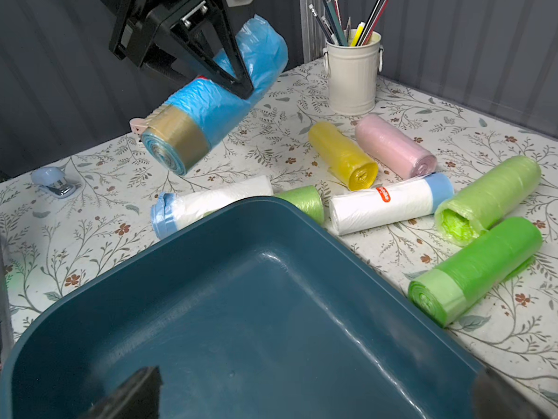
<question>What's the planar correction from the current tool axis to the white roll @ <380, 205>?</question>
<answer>6.9 cm right; 7.4 cm down</answer>
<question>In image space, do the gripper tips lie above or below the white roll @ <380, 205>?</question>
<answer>below</answer>
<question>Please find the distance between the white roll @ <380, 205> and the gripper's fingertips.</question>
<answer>about 28.5 cm</answer>
